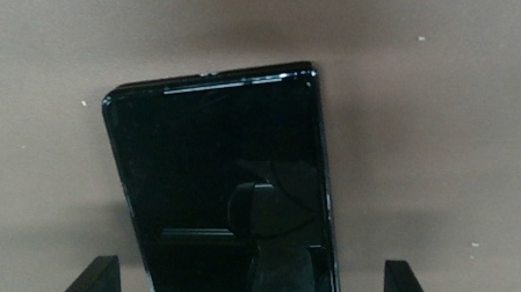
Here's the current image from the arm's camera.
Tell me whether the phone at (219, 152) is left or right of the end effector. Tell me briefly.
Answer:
Going by the photo, left.
